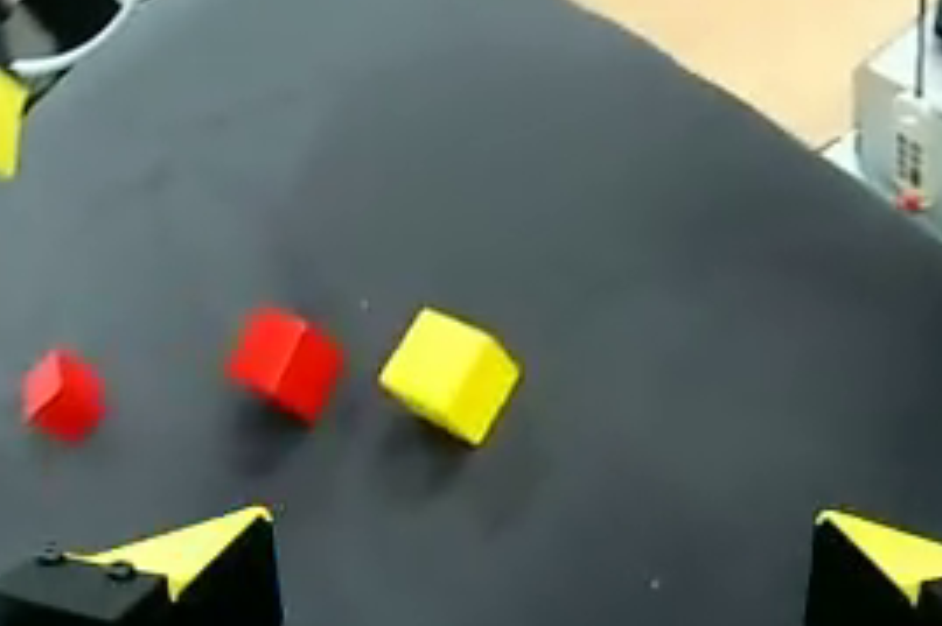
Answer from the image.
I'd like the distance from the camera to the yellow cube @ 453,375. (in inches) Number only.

9.3

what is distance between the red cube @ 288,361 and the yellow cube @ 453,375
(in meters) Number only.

0.072

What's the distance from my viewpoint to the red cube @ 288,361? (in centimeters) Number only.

26.5

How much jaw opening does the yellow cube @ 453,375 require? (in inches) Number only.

1.6

